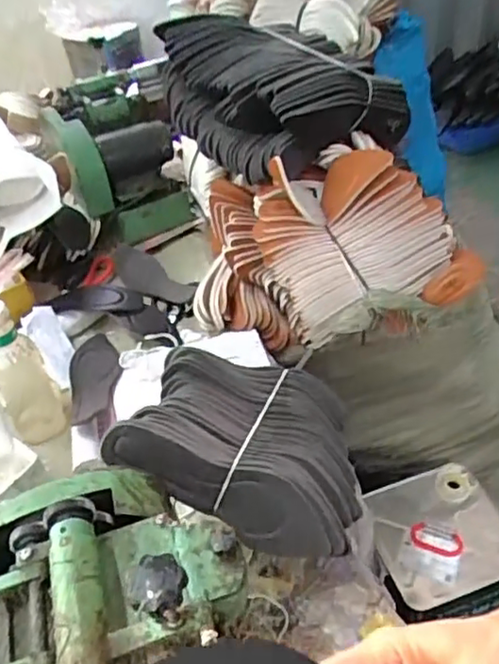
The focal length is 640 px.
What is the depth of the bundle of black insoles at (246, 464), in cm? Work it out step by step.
Edges: (118, 421), (345, 553)
True size ~ 31.7 cm
Size in pixels = sqrt((345 - 118)**2 + (553 - 421)**2) = 263 px
Depth = focal length * true size / size in pixels = 640 * 31.7 / 263 = 77.1 cm
